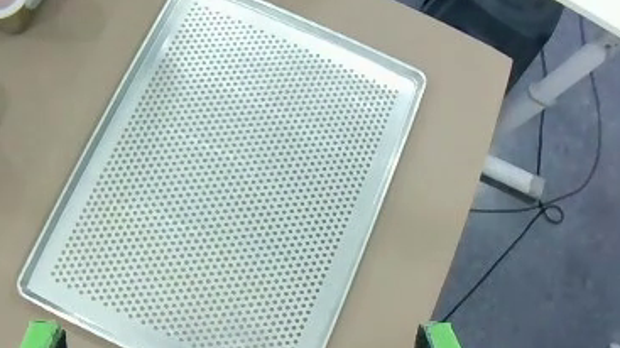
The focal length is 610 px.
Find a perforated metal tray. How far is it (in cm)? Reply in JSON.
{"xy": [201, 240], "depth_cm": 61.7}
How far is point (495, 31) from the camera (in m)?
1.29
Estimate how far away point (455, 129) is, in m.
0.67
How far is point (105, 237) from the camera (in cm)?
61.2
